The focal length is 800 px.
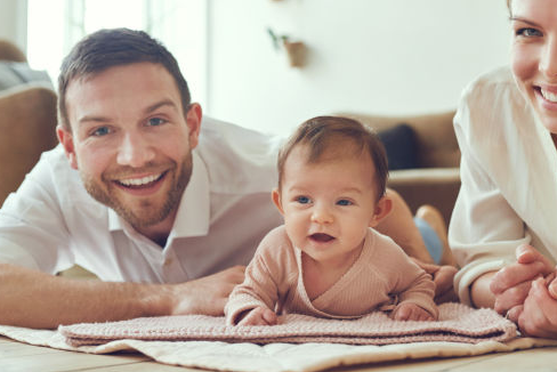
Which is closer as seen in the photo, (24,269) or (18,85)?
(24,269)

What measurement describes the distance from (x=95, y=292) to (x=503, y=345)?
0.77 meters

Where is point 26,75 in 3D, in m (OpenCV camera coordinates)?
(-1.06, -0.46, 3.50)

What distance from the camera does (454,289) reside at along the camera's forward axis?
5.41 feet

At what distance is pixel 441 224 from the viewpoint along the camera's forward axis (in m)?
2.56

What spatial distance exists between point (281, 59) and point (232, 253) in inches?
142

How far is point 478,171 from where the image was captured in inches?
66.4

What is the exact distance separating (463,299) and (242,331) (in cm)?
56

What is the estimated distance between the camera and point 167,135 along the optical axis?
5.43ft

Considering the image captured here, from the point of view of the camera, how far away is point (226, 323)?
1373 mm

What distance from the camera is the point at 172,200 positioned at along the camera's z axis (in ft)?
5.59

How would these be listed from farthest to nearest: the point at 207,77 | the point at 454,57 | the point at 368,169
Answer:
1. the point at 207,77
2. the point at 454,57
3. the point at 368,169

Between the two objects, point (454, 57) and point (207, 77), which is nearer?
point (454, 57)

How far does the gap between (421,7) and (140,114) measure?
11.4ft

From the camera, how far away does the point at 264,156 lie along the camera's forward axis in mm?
1879

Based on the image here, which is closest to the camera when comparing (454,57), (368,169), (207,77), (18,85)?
(368,169)

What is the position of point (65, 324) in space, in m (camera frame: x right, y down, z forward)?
(-0.39, 0.25, 1.51)

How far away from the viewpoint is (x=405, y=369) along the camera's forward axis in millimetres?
1015

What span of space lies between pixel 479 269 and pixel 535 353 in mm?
422

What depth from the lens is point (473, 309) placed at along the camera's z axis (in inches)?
59.7

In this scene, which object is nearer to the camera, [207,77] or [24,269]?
[24,269]

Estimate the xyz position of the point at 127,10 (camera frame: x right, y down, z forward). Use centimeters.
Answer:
(-100, -117, 548)

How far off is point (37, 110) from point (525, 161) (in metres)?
1.90
